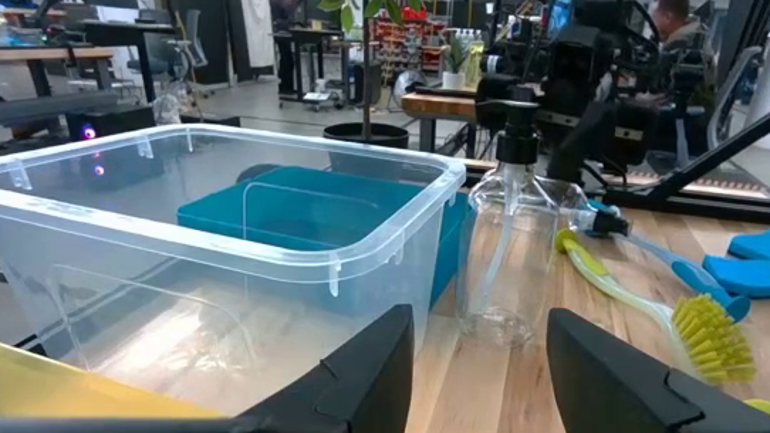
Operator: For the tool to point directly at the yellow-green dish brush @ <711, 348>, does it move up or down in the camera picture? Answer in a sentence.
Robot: The gripper should go down.
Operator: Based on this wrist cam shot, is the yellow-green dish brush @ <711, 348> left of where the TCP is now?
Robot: no
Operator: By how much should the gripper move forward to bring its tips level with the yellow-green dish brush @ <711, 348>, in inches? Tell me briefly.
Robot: Roughly 7.9 inches ahead of the tips.
